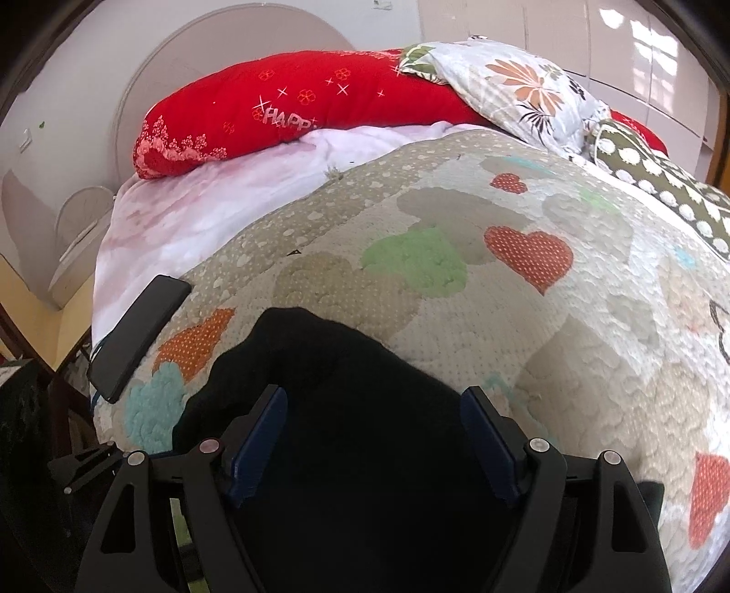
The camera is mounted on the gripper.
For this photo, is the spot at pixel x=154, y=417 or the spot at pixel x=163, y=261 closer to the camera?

spot at pixel x=154, y=417

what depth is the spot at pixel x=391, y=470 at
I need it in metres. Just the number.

0.119

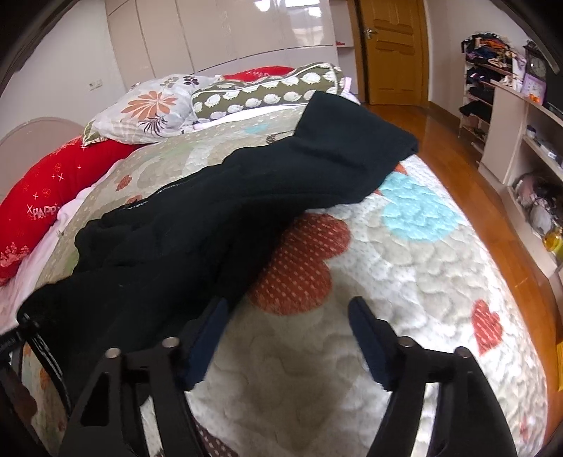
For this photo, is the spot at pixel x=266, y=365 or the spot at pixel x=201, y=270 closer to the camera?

spot at pixel x=266, y=365

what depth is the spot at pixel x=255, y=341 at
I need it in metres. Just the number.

0.123

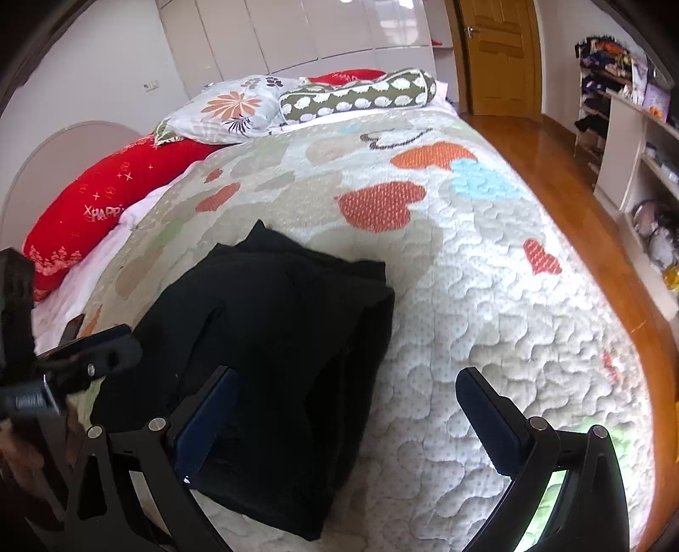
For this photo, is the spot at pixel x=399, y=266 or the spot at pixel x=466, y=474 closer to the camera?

spot at pixel x=466, y=474

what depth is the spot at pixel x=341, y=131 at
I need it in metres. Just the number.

0.467

